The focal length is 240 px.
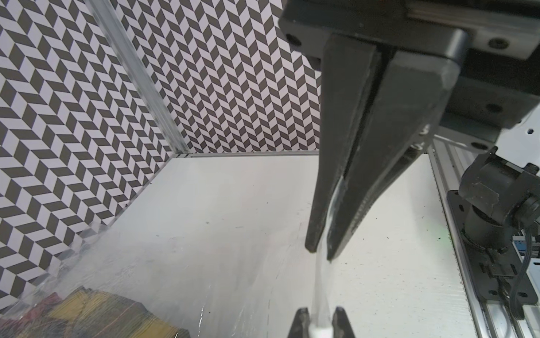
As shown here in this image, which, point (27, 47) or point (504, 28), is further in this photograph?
point (27, 47)

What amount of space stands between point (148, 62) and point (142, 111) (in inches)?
4.69

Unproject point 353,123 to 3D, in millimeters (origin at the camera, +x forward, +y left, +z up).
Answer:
(88, -31, 16)

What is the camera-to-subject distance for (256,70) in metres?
0.61

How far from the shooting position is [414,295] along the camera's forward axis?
31.8cm

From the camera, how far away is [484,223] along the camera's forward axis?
29.7 cm

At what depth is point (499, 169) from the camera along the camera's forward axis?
25.4 centimetres

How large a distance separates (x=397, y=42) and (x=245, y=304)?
37.7 cm

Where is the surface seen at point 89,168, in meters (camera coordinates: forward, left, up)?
(0.589, 0.391, 0.002)

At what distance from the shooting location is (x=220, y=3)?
531 mm

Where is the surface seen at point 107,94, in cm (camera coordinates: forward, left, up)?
(61.6, 37.0, 16.2)

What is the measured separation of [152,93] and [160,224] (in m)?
0.34

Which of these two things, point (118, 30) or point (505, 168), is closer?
point (505, 168)

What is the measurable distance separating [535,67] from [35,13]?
691 mm

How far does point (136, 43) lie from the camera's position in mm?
633

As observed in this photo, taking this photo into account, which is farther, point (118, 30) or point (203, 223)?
point (118, 30)

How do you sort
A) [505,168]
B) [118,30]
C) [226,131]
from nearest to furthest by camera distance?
[505,168], [118,30], [226,131]

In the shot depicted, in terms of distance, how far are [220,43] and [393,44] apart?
0.58m

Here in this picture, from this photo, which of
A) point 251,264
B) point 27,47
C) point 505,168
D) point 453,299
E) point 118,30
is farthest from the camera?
point 118,30

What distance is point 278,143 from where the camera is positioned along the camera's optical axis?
72.4cm

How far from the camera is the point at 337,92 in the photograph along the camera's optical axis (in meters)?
0.09

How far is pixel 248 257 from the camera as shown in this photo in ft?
1.40

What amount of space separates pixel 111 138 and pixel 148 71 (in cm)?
18.9
